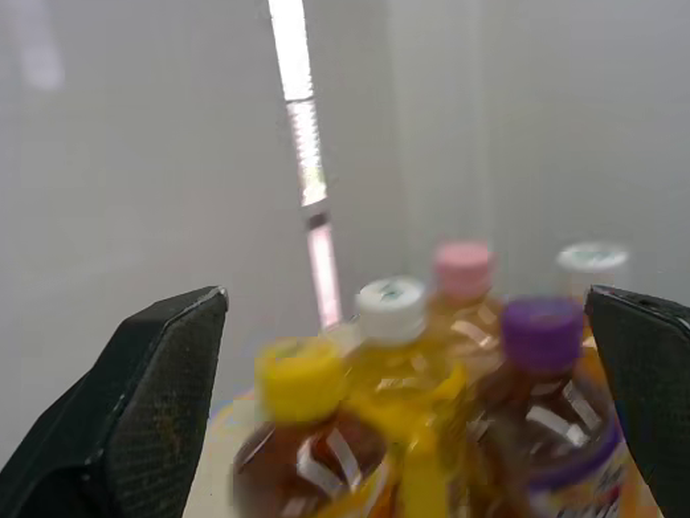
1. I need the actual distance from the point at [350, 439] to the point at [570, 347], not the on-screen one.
3.2 inches
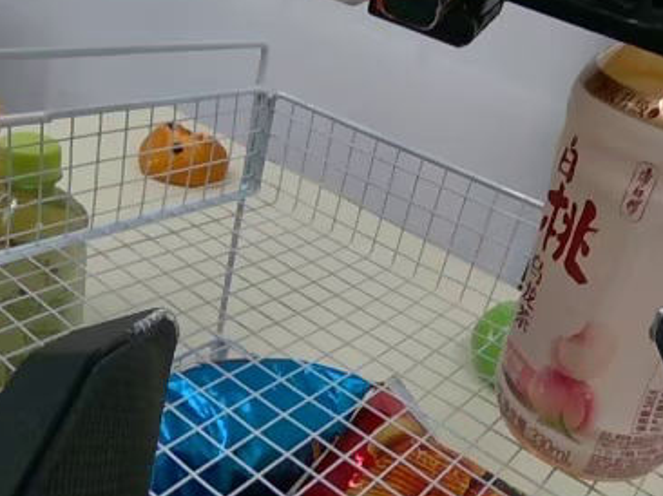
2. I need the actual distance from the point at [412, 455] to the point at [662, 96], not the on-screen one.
9.0 inches
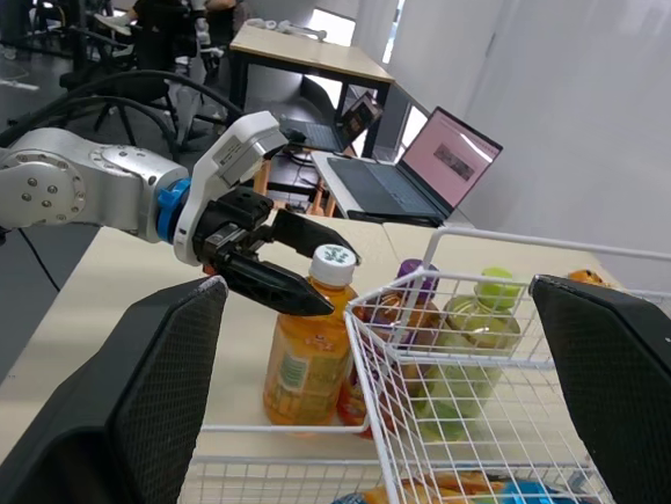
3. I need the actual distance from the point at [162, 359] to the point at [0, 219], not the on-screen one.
11.9 inches
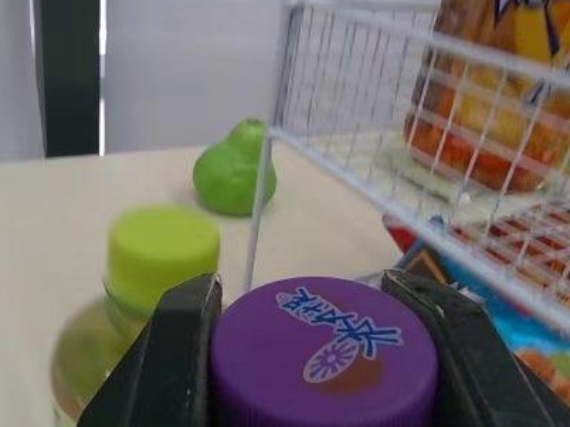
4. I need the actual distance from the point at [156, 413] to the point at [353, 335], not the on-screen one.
1.1 inches
